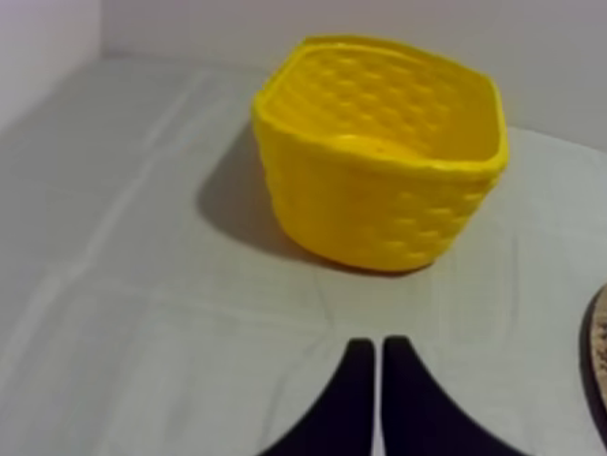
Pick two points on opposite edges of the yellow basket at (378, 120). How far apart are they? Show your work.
Actual size ≈ 17.5 cm
Edges: (253, 112), (486, 193)
Size in pixels = √((486 − 253)² + (193 − 112)²) = 247 px
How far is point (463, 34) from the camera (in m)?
0.62
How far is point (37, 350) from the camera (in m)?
0.30
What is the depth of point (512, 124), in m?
0.70
